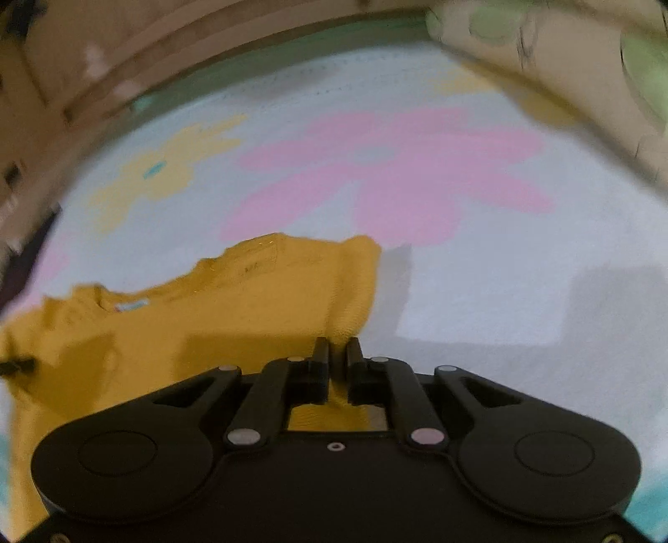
Estimate the camera's range to the spot at [600, 318].
approximately 11.7cm

If you stretched a string from the spot at [107, 238] straight to the spot at [391, 60], how long would it be?
approximately 47.1cm

Could you estimate how far the spot at [107, 238] is from the camera?
approximately 29.1cm

Work out whether the spot at [486, 190] or the spot at [337, 292] is the more distant one.
the spot at [486, 190]

